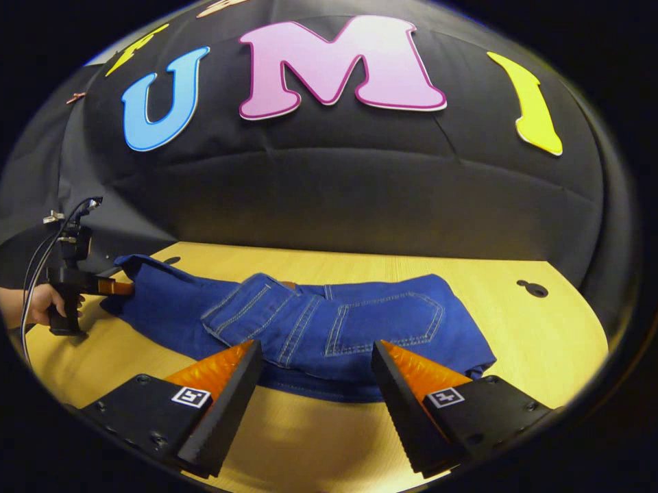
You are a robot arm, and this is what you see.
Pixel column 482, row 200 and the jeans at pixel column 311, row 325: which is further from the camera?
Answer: Pixel column 482, row 200.
